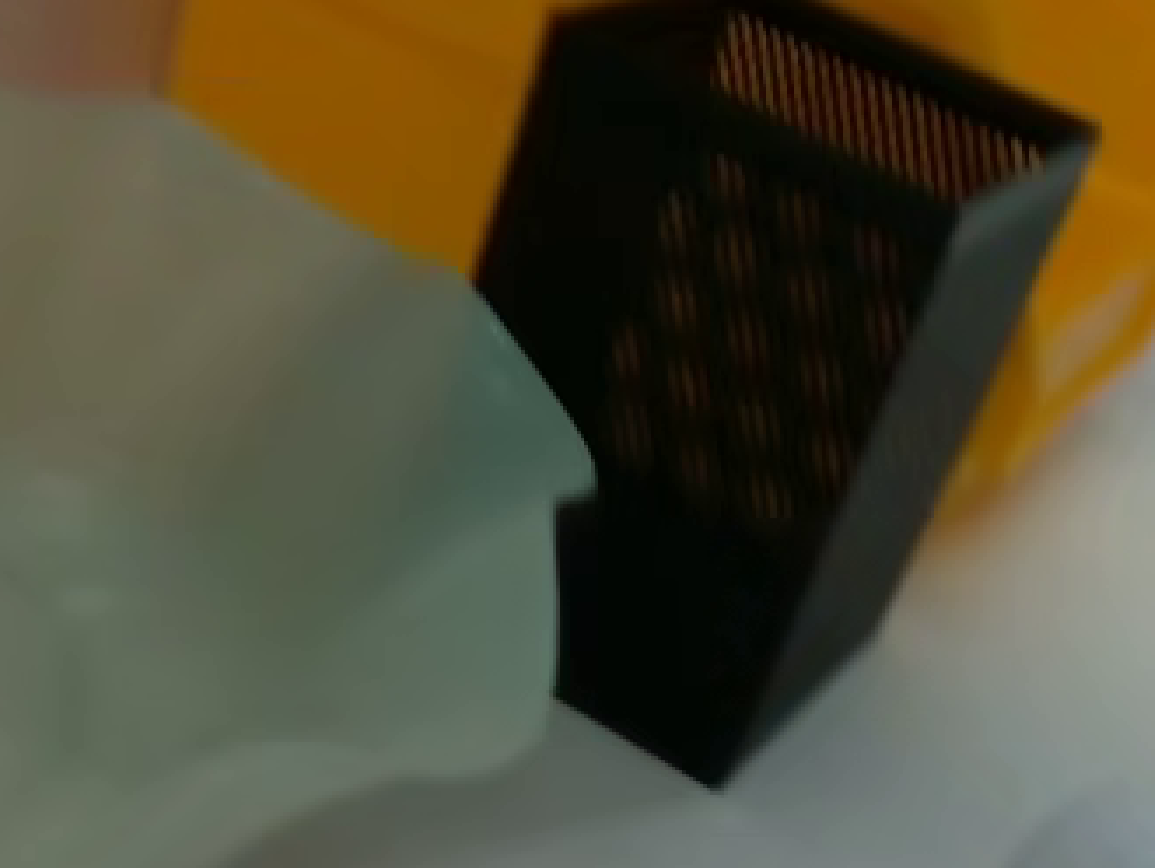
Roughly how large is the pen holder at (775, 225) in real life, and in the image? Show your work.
Actual span ≈ 12.7 cm
Edges: (557, 683), (853, 22)
Span in the image = √((853 − 557)² + (683 − 22)²) = 724 px
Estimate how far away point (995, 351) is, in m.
0.368
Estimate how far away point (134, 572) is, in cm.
34.2
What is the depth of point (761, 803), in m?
0.350
